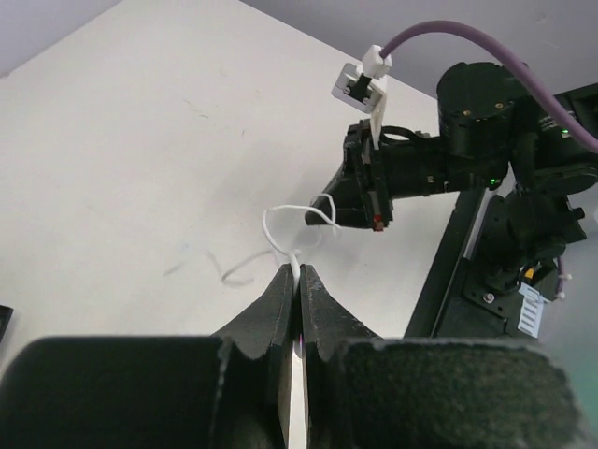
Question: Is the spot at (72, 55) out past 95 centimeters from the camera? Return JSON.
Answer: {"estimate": false}

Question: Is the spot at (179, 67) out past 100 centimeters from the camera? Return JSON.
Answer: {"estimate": false}

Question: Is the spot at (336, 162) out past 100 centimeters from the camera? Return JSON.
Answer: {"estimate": false}

